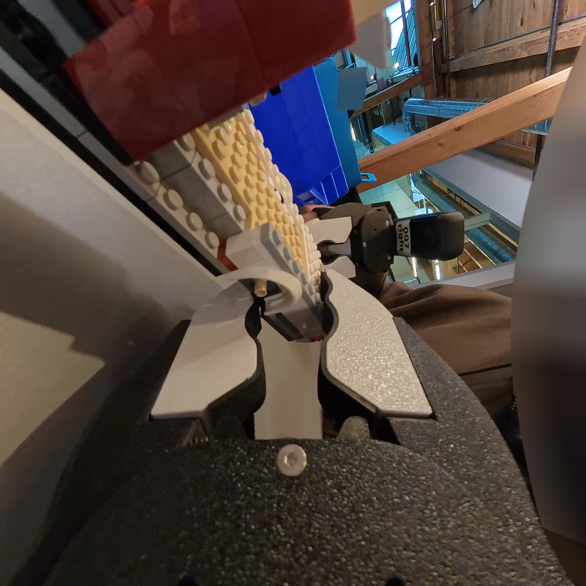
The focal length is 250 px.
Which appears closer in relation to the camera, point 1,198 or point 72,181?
point 1,198

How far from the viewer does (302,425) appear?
0.808ft

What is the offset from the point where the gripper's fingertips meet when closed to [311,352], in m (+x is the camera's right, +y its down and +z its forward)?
(0.026, 0.090, 0.189)

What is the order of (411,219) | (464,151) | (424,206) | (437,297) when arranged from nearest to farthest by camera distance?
(411,219) < (437,297) < (464,151) < (424,206)

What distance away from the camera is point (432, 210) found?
4602 millimetres

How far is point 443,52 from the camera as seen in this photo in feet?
14.392

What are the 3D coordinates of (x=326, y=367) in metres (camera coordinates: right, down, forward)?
(0.010, 0.022, 0.074)

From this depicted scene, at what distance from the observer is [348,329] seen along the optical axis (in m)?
0.088

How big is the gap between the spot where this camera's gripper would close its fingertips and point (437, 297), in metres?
0.359

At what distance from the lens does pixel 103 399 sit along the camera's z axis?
9.1 centimetres

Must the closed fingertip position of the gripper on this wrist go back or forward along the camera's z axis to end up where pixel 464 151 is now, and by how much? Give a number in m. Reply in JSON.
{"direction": "forward", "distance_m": 1.370}

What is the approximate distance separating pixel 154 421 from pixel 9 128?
114 millimetres

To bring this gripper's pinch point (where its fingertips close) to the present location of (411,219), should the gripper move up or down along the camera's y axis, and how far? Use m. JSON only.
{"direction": "up", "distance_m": 0.069}

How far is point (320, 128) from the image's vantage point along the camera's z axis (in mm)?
347

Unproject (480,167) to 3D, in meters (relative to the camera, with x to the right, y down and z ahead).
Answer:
(2.736, -1.827, 3.586)

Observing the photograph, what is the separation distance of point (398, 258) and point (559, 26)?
9.510 ft

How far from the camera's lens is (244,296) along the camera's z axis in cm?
10.6

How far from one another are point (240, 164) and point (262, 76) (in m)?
0.037

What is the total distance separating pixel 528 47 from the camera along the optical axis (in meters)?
2.635

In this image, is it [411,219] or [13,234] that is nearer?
[13,234]

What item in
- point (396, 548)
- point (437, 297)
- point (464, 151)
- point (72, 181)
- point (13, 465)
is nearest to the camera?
point (396, 548)

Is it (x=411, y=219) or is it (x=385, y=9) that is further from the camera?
(x=411, y=219)

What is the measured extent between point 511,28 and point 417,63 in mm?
1980

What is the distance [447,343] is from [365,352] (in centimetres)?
33.8

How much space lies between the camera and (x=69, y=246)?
0.095 m

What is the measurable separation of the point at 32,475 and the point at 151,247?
9.7 centimetres

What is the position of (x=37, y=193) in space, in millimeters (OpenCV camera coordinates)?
(-93, -36, 90)
